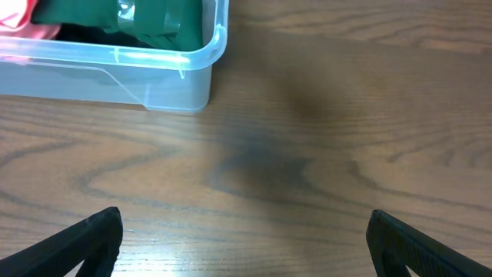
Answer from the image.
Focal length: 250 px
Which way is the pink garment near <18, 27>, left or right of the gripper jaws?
Should be left.

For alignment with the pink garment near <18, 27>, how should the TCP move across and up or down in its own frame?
Shift 16.2 cm to the left and 6.9 cm up.

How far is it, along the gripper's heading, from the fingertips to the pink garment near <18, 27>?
The pink garment near <18, 27> is 12.0 cm ahead.

